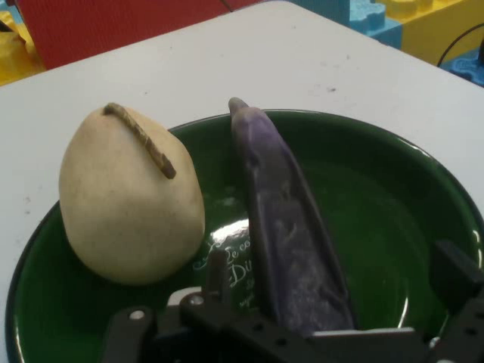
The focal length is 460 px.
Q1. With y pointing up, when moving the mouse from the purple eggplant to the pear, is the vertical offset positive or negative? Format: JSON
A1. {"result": "positive"}

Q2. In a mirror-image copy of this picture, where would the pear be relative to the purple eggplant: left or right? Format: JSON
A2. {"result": "right"}

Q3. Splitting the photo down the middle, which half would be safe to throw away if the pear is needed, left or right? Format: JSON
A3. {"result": "right"}

